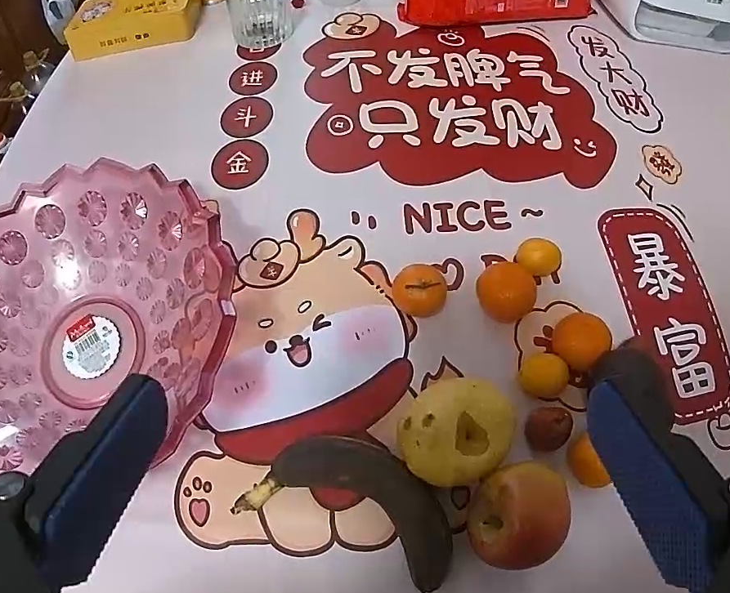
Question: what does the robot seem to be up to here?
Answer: sorting fruit, probably into a bowl

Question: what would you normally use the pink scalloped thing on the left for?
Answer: it's a bowl for holding or serving things like fruit or snacks.

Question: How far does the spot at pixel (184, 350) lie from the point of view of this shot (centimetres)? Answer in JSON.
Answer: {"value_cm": 33.0}

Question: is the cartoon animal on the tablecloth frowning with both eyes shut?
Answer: no, it's smiling and winking with one eye open.

